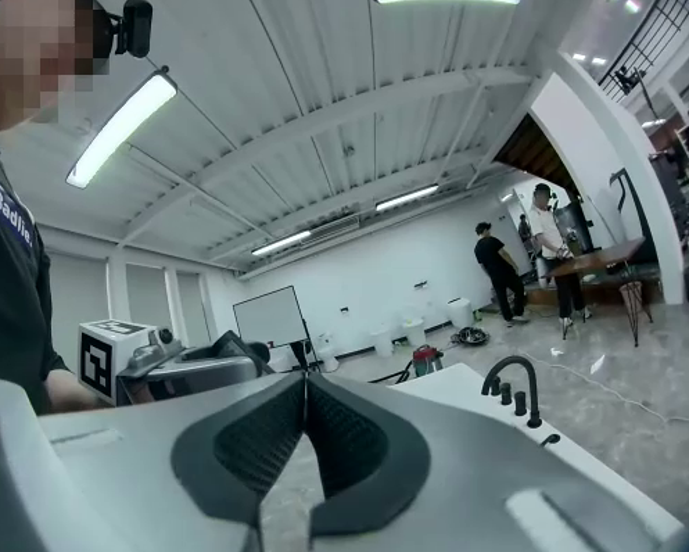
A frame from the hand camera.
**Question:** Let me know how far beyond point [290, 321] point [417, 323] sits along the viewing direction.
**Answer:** 1.9 feet

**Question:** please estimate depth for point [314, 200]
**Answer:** 11.0 feet

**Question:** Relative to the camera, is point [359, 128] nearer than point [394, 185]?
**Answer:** Yes

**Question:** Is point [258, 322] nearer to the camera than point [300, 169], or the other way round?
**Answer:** Point [300, 169]

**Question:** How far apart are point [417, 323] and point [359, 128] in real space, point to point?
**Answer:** 11.6 feet

